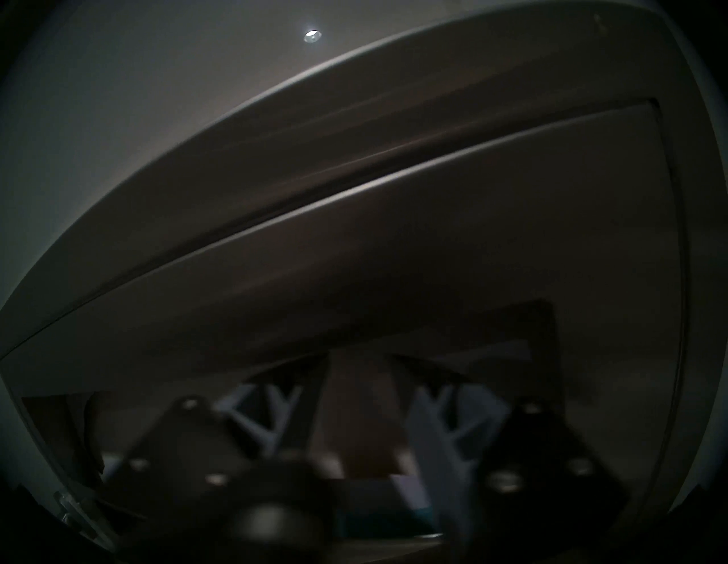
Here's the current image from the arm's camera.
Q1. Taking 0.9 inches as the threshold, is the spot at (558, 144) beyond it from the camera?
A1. yes

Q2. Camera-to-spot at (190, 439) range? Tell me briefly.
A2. 2.4 inches, roughly.

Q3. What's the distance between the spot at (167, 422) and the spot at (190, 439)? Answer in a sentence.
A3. The distance is about 0.4 inches.

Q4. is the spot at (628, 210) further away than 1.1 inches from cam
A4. yes

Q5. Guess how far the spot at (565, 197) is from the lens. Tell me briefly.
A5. 2.4 inches from the camera.

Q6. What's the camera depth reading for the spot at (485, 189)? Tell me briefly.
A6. About 2.5 inches.

